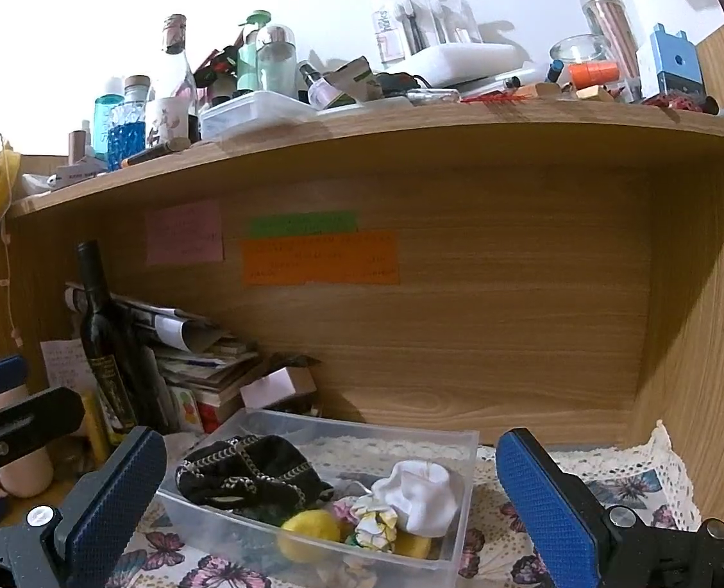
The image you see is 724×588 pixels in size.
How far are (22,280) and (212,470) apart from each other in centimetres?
38.9

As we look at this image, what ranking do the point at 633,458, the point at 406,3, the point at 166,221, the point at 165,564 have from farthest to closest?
the point at 166,221 > the point at 406,3 > the point at 633,458 > the point at 165,564

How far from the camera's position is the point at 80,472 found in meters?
0.386

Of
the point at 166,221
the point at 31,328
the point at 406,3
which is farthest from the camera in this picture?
the point at 166,221

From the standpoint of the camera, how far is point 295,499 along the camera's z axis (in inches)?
11.50

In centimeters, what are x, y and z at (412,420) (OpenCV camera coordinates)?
(6.8, 16.5, 49.8)

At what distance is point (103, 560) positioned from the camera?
0.189 feet

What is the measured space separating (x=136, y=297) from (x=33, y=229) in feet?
0.715

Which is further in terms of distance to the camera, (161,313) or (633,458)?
(161,313)

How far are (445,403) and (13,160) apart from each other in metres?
0.649

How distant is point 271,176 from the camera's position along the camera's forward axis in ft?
1.274

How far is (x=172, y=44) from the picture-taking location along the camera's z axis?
0.304 m

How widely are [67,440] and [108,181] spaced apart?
0.398 meters

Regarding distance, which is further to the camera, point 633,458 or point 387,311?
point 387,311

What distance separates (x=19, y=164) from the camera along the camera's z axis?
350 millimetres

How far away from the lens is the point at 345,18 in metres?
0.436

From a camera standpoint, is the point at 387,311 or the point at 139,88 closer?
the point at 139,88

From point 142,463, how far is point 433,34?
0.456 meters

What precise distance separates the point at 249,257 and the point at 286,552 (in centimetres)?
37.7

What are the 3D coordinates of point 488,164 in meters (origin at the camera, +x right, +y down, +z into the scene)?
(0.137, -0.139, 0.394)

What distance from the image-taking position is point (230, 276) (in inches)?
20.76

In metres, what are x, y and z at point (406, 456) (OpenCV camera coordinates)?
(0.048, 0.169, 0.388)

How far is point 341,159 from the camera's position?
332 mm
